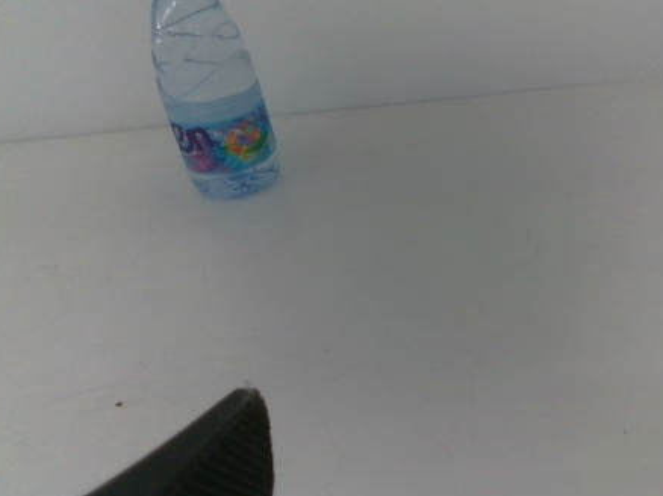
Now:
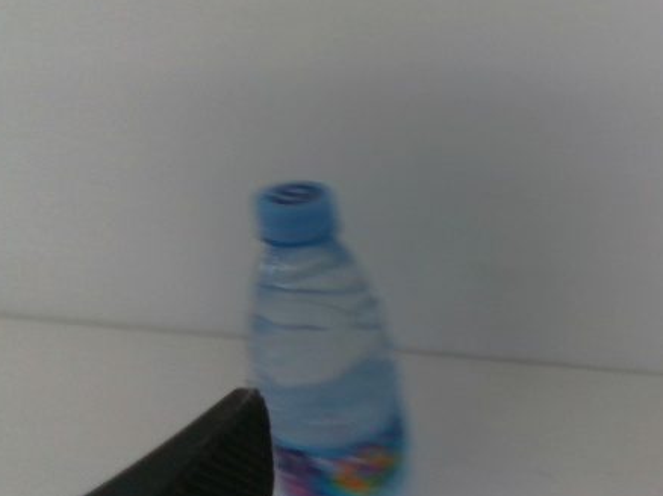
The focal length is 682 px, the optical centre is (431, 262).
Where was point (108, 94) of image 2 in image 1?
out of view
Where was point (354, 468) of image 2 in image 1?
[236, 136]
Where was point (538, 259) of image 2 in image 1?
[345, 18]
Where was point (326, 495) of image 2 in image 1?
[220, 159]
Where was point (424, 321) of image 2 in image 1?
[274, 85]
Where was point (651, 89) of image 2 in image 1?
out of view
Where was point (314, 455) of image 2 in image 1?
[211, 130]
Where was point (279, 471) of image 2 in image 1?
[185, 151]
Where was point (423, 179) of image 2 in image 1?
out of view
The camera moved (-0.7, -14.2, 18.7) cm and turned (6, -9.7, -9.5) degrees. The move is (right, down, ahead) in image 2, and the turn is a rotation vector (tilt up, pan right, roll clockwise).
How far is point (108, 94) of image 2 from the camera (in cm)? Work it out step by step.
In image 1: out of view, so can't triangulate
Estimated depth ~ 40.2 cm
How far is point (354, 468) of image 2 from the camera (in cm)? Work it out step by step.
In image 1: (236, 136)
Lens distortion: small
With the camera's turn undone = (236, 136) rotated by (-6, 9.7, 9.5) degrees = (374, 192)
Parallax in y = 192 - 468 = -276 px
Pixels from centre = 192 - 262 = -70 px
Depth = (focal length * move down - pixels from centre * move ahead) / parallax = (682 * (-14.2) - (-70) * 18.7) / (-276) = (-9684.4 - (-1309)) / (-276) = -8375.4 / (-276) = 30.3 cm
